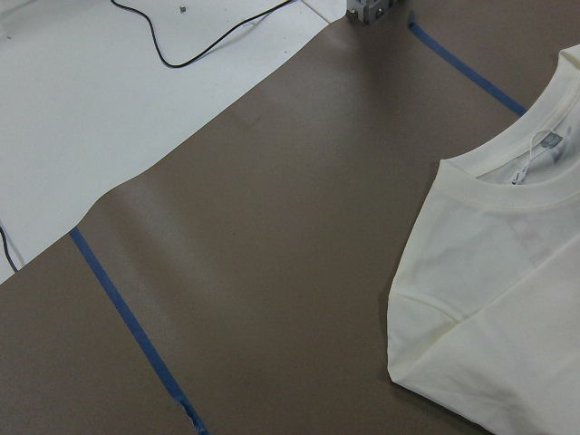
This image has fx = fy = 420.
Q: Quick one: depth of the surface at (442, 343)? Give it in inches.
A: 13.1 in
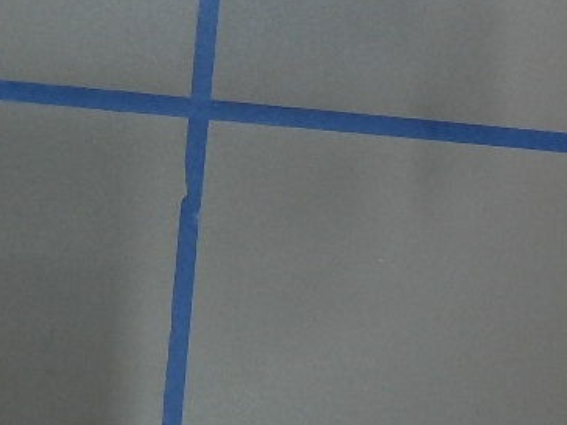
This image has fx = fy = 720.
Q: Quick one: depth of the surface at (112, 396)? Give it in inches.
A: 14.1 in
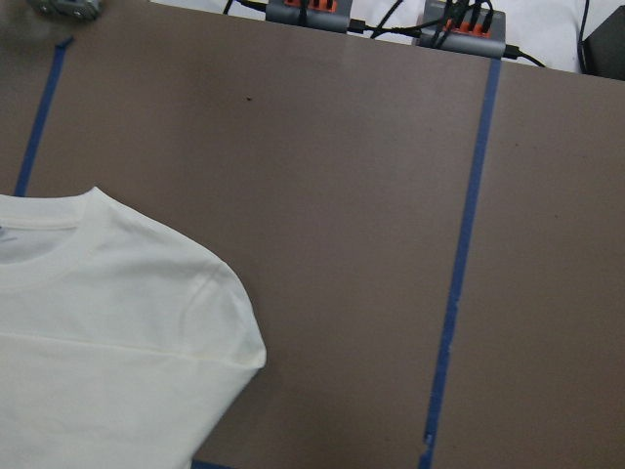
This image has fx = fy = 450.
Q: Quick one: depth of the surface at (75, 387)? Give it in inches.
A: 15.1 in
